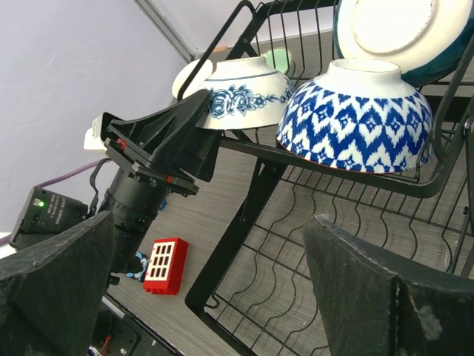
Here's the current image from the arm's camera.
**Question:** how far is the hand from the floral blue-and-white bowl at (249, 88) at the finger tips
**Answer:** 17.4 cm.

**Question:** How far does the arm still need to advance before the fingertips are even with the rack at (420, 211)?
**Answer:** 14.5 cm.

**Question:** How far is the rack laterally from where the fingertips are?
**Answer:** Right 26.2 cm.

